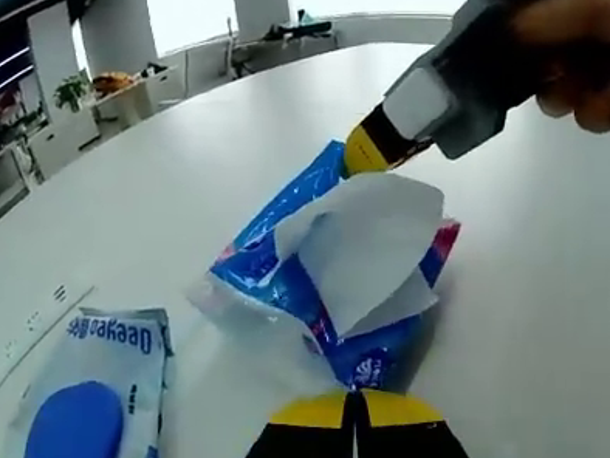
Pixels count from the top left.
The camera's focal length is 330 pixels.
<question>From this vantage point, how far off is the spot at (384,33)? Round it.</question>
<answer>About 198 cm.</answer>
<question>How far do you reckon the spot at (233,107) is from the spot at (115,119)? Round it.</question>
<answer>About 290 cm.</answer>
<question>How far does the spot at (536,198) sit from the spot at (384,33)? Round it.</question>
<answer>About 222 cm.</answer>
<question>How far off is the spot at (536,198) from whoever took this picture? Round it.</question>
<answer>About 25 cm.</answer>
